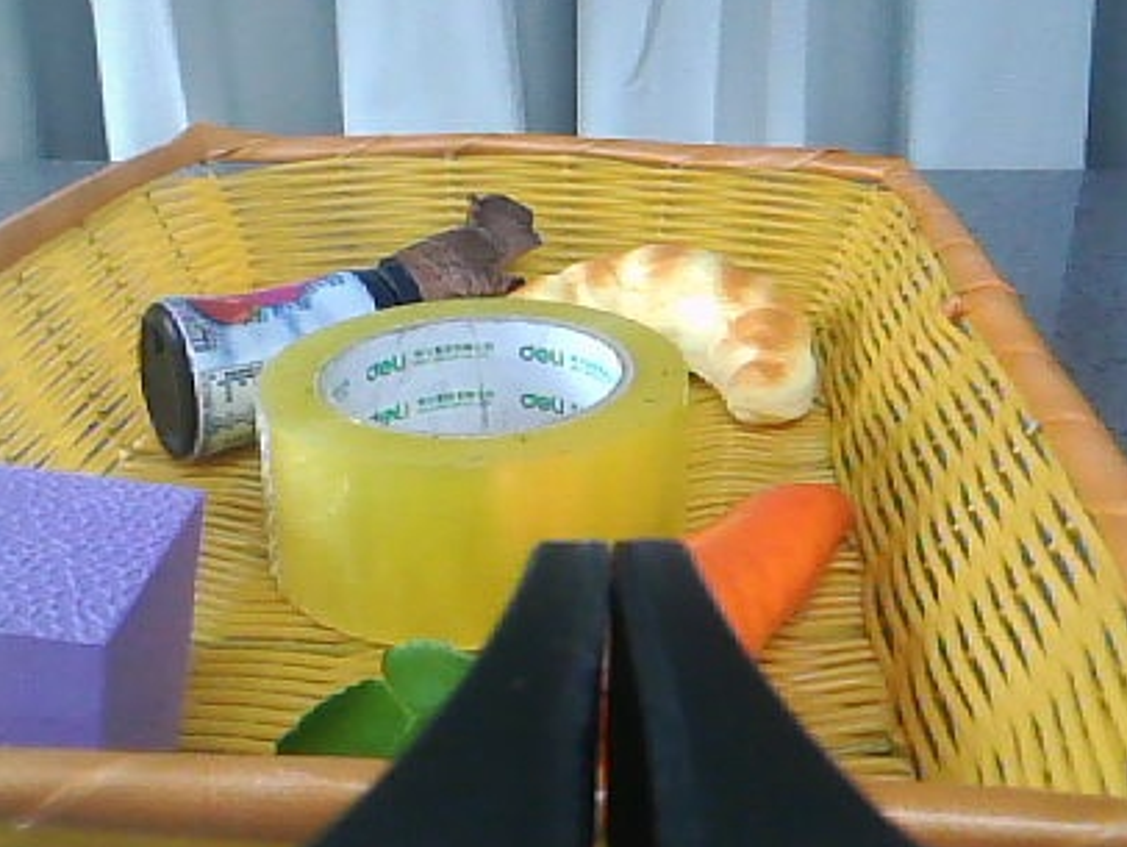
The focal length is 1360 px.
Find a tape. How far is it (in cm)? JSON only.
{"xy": [390, 395], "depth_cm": 38.4}
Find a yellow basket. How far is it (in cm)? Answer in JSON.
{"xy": [1020, 665], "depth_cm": 25.1}
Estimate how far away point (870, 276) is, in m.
0.490
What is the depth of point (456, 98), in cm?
76.1
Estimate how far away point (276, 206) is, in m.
0.535
